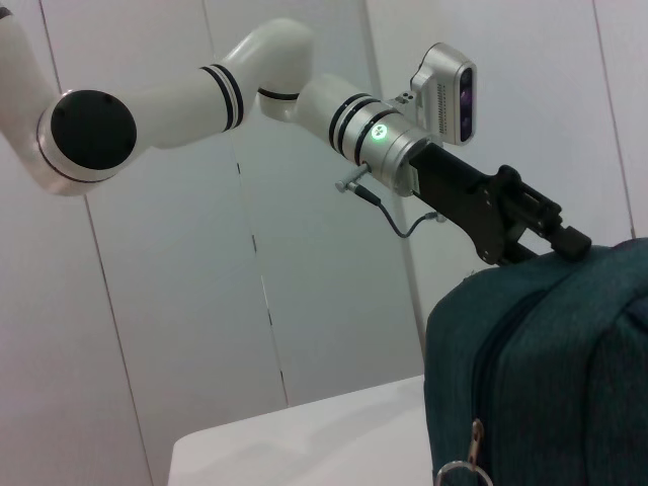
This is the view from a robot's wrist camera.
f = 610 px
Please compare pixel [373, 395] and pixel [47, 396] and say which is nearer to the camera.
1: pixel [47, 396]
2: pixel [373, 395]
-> 2
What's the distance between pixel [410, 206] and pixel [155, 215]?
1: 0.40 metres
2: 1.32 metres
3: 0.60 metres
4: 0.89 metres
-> 3
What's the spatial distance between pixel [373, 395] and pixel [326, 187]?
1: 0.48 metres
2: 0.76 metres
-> 2
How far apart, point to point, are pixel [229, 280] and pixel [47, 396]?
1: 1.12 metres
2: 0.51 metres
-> 2
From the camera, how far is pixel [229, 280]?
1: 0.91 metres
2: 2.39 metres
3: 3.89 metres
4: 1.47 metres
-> 4
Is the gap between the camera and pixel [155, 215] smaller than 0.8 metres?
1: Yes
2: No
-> 2
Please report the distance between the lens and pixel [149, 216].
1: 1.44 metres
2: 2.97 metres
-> 1
